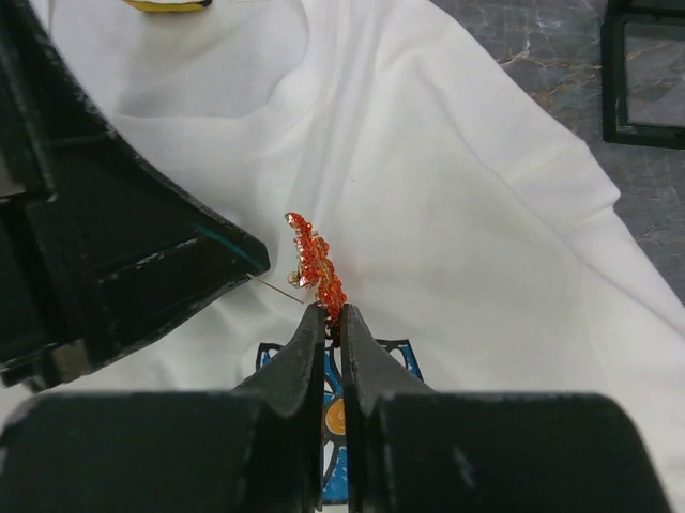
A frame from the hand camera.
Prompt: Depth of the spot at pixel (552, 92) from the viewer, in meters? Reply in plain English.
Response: The spot at pixel (552, 92) has a depth from the camera of 0.214 meters.

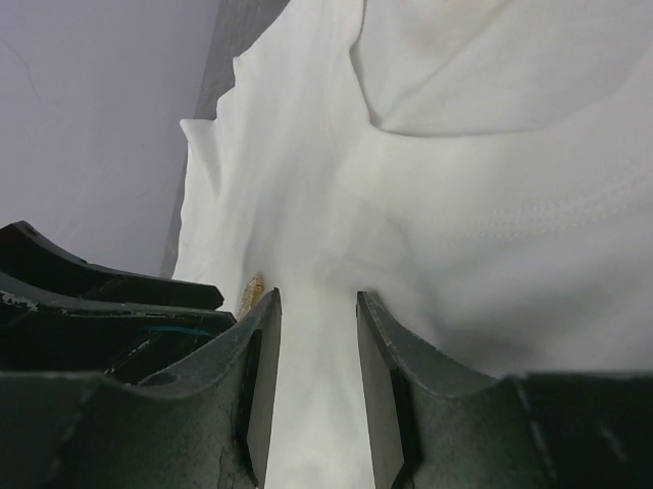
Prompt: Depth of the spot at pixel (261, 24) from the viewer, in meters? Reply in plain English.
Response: The spot at pixel (261, 24) has a depth from the camera of 0.318 meters.

